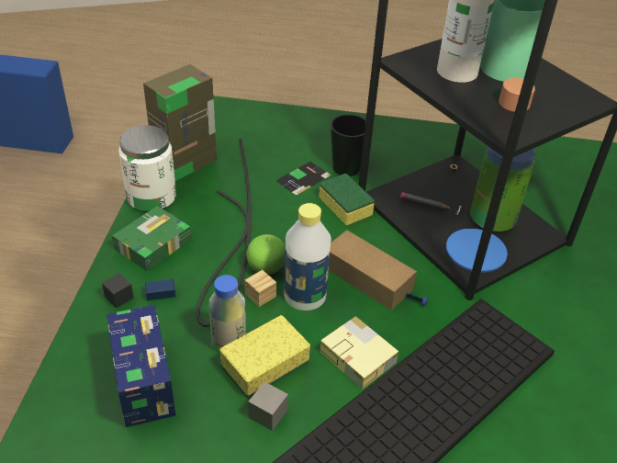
the spot at pixel (499, 266) z-depth = 1.2 m.
the spot at pixel (380, 362) vs the box near (184, 117) nearer = The spot at pixel (380, 362).
the cup near (347, 145) z-depth = 1.3 m.
the spot at pixel (167, 177)-the spot at pixel (117, 187) closer to camera = The spot at pixel (167, 177).
shallower of the spot at pixel (310, 108) and the spot at pixel (146, 203) = The spot at pixel (146, 203).
estimated depth of the jar near (510, 190) = 1.2 m.
